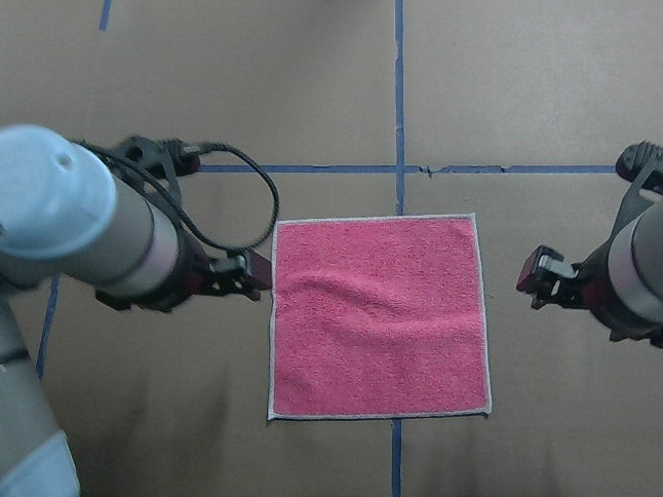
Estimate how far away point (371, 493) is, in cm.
76.4
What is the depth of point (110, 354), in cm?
81.7
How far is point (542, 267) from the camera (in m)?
0.571
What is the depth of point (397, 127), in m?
0.923
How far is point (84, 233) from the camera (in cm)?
44.2
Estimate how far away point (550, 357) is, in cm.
81.7
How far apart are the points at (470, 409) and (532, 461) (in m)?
0.086
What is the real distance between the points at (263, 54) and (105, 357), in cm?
43.5
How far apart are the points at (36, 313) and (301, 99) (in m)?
0.409
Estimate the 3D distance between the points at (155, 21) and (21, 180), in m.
0.632
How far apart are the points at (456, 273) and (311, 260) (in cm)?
17.2
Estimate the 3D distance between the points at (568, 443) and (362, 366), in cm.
24.1
